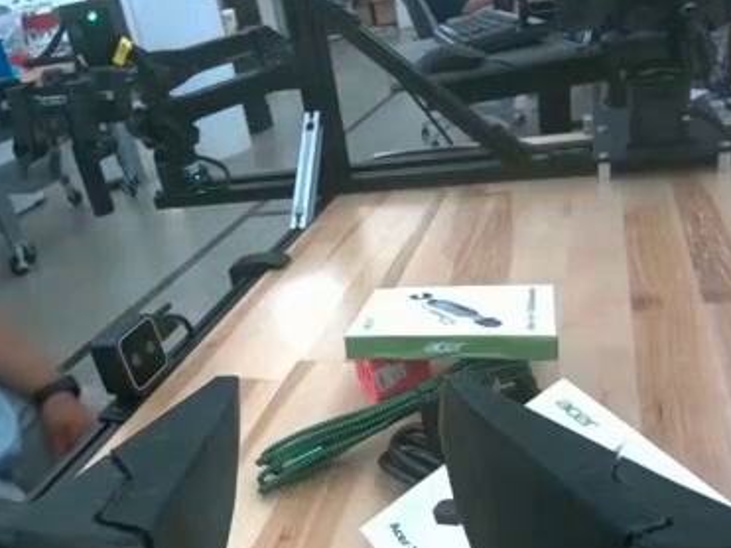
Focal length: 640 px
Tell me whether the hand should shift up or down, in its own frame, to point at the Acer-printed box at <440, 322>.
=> down
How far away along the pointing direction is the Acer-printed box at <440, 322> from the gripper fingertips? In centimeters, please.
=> 25.4
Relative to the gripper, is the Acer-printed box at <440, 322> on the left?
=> no
